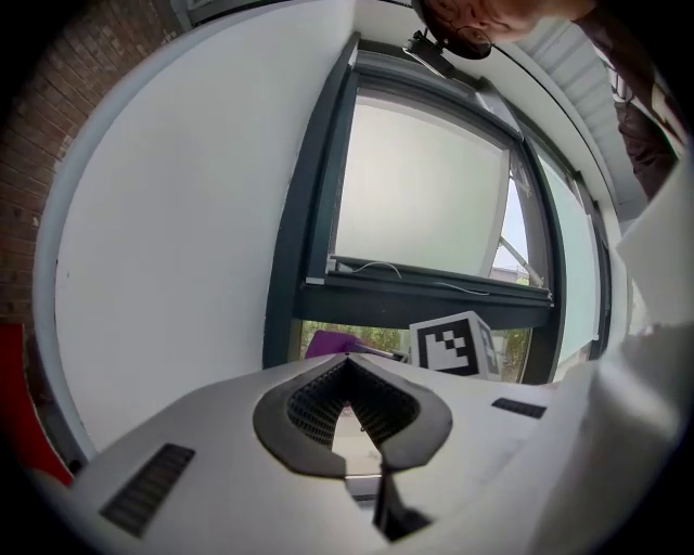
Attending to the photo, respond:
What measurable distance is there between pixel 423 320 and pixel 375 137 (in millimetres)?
636

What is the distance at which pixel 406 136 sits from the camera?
0.493 metres

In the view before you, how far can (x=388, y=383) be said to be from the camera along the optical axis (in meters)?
0.069

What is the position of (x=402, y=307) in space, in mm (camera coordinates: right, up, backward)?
(105, -59, -291)

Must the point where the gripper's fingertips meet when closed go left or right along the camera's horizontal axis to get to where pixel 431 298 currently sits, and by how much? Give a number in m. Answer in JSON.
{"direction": "right", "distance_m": 0.158}

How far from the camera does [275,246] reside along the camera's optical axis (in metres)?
0.239

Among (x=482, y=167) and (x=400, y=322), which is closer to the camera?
(x=400, y=322)

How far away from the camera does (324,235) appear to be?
0.272 metres

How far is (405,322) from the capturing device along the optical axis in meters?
0.291

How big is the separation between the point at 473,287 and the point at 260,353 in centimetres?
41.9

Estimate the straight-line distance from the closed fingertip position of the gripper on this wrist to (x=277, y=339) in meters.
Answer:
0.166

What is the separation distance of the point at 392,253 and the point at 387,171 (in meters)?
0.307

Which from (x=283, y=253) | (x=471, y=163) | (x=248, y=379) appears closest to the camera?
(x=248, y=379)

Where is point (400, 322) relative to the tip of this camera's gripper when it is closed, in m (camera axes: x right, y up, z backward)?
(0.094, -0.035, -0.180)

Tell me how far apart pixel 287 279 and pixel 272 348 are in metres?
0.109

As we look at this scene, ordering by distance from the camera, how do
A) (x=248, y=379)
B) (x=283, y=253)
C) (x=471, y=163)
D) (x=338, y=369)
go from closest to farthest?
(x=248, y=379)
(x=338, y=369)
(x=283, y=253)
(x=471, y=163)

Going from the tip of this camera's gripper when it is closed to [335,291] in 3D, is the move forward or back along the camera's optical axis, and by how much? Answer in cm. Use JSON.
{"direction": "forward", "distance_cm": 17.2}

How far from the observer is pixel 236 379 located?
0.208 feet

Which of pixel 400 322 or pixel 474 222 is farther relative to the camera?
pixel 474 222

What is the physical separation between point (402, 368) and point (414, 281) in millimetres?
220

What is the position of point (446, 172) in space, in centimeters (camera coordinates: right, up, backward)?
(40.0, 41.0, -53.1)

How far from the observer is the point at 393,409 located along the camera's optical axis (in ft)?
0.211

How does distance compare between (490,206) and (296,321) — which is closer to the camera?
(296,321)

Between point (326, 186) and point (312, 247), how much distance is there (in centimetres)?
12.2

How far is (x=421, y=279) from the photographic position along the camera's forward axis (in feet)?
0.927

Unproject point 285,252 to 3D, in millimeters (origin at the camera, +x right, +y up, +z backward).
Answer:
(-92, 36, -240)

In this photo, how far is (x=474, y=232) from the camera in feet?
1.950
